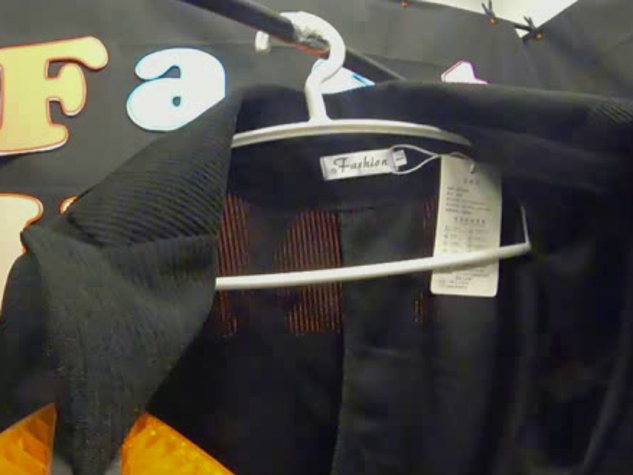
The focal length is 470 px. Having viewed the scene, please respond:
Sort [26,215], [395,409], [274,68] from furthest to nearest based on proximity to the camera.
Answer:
[274,68] → [26,215] → [395,409]

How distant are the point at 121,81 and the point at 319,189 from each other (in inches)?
30.49

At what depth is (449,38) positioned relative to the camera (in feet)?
3.404

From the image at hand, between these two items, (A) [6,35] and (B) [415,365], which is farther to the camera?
(A) [6,35]

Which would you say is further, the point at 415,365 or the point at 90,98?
the point at 90,98

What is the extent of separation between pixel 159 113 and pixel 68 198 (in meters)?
0.269

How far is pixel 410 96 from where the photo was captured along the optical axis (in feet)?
0.826

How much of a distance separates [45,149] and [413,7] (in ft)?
3.233

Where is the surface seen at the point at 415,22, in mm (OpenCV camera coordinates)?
(314, -573, 1058)

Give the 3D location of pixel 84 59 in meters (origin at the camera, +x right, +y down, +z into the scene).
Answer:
(-0.466, -0.435, 0.819)

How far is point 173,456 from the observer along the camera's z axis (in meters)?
0.106

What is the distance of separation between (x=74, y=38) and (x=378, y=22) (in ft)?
2.497

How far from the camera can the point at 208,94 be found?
0.883 meters

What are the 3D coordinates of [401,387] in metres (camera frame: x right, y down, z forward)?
(0.056, 0.092, 0.248)

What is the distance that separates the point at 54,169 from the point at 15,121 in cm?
15.5

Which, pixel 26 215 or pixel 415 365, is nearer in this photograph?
pixel 415 365

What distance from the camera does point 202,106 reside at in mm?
874

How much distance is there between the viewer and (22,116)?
76.3 centimetres

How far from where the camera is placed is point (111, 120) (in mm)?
822

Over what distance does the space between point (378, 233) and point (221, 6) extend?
0.547 ft

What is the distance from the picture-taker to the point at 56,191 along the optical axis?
0.771 m

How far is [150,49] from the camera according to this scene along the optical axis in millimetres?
871

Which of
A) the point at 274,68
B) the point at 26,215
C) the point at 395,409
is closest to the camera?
the point at 395,409
